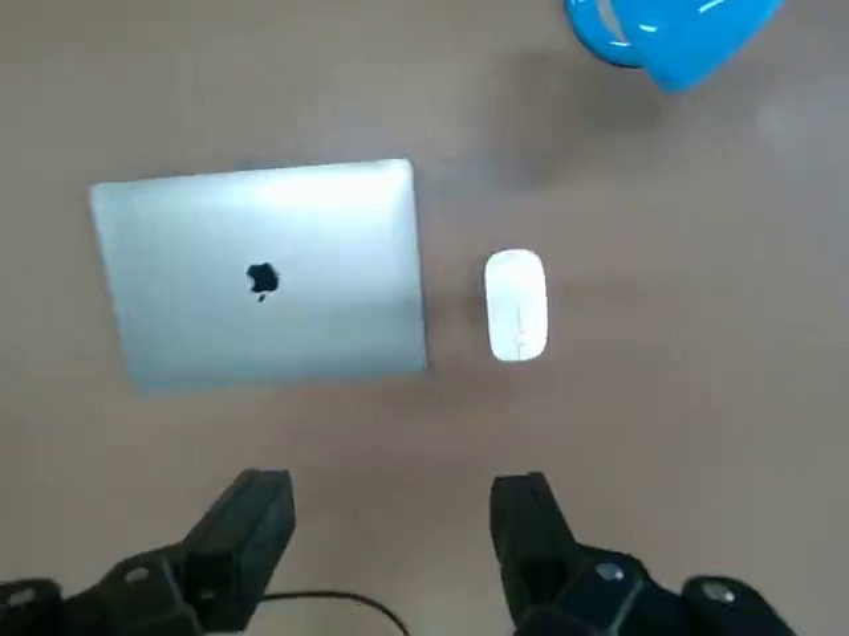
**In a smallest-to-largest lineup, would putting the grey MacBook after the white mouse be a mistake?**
no

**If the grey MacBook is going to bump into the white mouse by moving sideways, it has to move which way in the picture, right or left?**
right

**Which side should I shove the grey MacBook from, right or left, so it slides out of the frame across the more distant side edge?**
left

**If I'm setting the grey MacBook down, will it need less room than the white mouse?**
no

